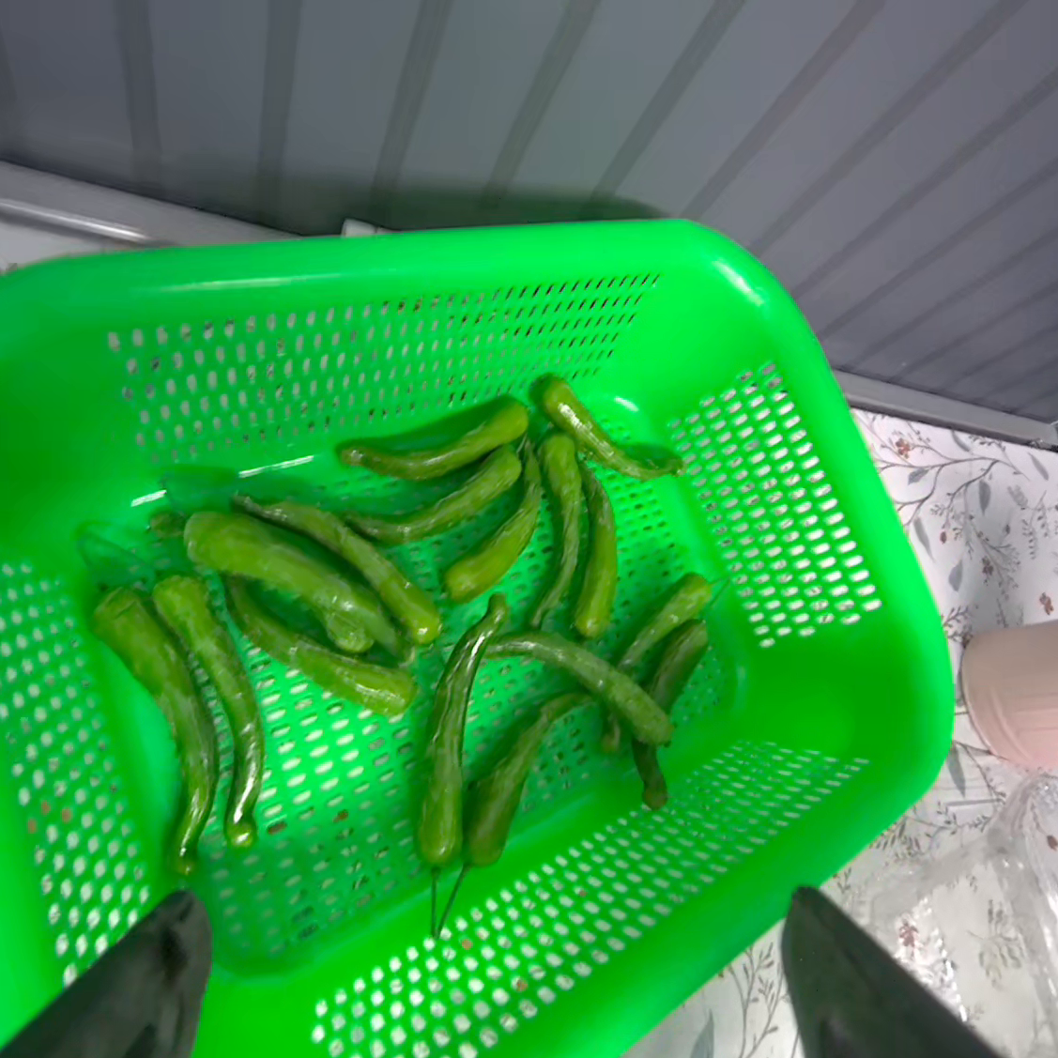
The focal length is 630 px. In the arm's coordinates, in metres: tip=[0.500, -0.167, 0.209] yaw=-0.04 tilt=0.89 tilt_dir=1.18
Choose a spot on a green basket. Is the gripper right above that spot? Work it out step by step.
Green basket: pixel (92, 373)
Spot straight below the gripper: (311, 852)
Error right in the picture ≈ -0.093 m
Error up in the picture ≈ 0.139 m
Picture right, in the arm's axes = (cos(yaw), sin(yaw)) = (cos(-0.04), sin(-0.04)) = (0.999, -0.040)
Picture up, in the arm's axes = (-sin(yaw), cos(yaw)) = (0.040, 0.999)
Move = error right × picture right + error up × picture up = -0.093 × (0.999, -0.040) + 0.139 × (0.040, 0.999) = (-0.087, 0.143) m
New position = tip + move = (0.500, -0.167) + (-0.087, 0.143) = (0.413, -0.024) m
Length of the move = √((-0.087)² + 0.143²) = 0.167 m
Lined up (within 0.02 m)? 0.167 ≥ 0.02, so no
